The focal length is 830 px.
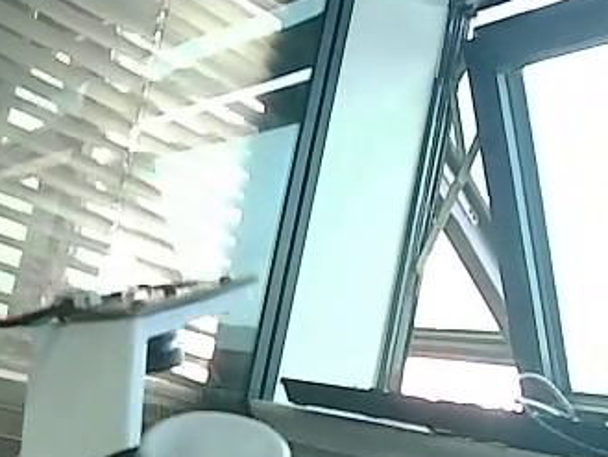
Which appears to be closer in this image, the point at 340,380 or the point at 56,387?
the point at 56,387

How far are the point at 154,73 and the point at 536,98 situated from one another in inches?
17.90

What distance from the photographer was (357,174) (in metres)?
0.892

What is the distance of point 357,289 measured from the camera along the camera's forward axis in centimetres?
87.8

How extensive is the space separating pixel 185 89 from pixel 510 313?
489 millimetres

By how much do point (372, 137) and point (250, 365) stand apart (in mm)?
286

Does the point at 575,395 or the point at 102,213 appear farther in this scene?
the point at 575,395

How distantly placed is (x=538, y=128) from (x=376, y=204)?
22.8 cm

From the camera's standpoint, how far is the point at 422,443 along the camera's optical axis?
59.7cm

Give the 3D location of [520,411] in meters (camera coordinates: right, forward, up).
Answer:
(0.138, 0.534, -0.117)

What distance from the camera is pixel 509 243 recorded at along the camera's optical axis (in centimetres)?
101.7

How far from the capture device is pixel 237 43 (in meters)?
0.835

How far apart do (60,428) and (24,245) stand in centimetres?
54.0

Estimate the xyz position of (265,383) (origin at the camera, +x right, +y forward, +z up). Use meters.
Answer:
(-0.036, 0.776, -0.146)

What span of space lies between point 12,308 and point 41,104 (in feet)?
0.564

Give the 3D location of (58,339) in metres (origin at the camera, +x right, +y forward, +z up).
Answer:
(-0.056, 0.187, -0.025)

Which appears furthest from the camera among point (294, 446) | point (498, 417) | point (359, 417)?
point (294, 446)

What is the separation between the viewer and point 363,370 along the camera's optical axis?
2.868ft

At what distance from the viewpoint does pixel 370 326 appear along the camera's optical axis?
887mm

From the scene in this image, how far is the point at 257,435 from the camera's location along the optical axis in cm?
12.1

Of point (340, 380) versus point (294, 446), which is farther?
point (340, 380)

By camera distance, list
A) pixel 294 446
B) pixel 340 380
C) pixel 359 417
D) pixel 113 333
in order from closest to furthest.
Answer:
pixel 113 333
pixel 359 417
pixel 294 446
pixel 340 380

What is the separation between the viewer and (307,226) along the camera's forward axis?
834 mm
